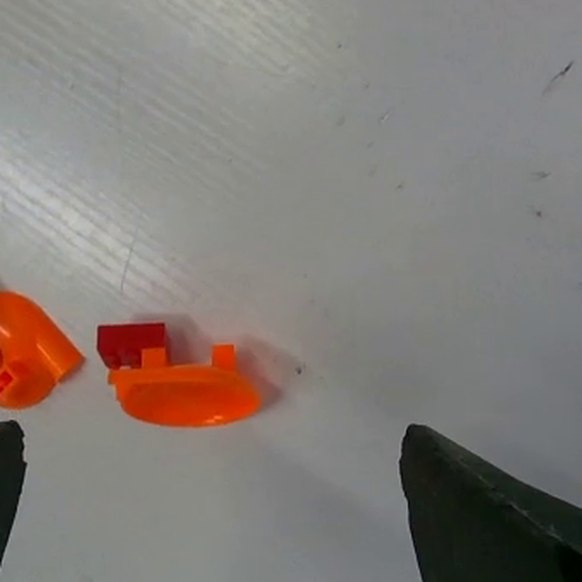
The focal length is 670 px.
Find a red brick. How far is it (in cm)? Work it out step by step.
Position in the image: (132, 343)
Opposite edges: (97, 348), (167, 343)
Apparent size = sqrt((167 - 97)^2 + (348 - 343)^2) = 70 px
Actual size: about 2.4 cm
Depth = focal length * actual size / apparent size = 670 * 2.4 / 70 = 23.0 cm
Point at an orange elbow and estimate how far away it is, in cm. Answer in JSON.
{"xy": [16, 350], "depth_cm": 25.4}
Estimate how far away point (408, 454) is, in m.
0.143
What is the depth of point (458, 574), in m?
0.110
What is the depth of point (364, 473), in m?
0.241
